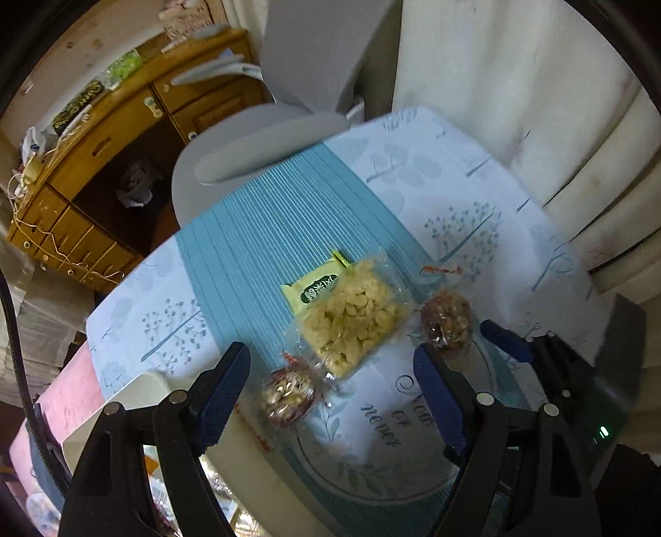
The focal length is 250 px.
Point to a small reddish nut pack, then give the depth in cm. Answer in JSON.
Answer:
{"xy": [287, 396], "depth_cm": 18.4}

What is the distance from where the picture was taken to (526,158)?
0.25 meters

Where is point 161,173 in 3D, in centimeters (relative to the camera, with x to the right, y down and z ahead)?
(-92.7, -59.2, 108.9)

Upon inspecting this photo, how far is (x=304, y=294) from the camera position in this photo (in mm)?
225

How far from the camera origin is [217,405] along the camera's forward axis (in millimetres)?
78

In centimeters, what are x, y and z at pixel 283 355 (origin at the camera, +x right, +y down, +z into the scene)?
(-4.0, 6.5, 21.2)

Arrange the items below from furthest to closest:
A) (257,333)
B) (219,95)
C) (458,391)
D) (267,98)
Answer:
1. (267,98)
2. (219,95)
3. (257,333)
4. (458,391)

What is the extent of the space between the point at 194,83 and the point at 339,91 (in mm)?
575

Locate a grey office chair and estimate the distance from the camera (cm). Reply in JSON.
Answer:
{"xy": [263, 136], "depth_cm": 29.8}

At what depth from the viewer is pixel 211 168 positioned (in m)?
0.28

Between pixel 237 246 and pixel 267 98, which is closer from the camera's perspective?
pixel 237 246

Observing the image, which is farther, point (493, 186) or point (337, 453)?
point (493, 186)

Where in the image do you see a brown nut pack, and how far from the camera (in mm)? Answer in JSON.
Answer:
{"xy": [446, 320], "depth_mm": 199}

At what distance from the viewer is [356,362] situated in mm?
198

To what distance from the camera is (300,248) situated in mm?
260

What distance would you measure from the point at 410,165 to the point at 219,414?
0.32m

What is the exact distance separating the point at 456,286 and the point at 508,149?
256 millimetres

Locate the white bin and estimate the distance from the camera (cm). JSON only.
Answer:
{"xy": [136, 396], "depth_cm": 13.8}

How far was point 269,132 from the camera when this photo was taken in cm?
30.1

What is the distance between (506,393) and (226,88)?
104.0cm

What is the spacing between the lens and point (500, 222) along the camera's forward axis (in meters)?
0.26
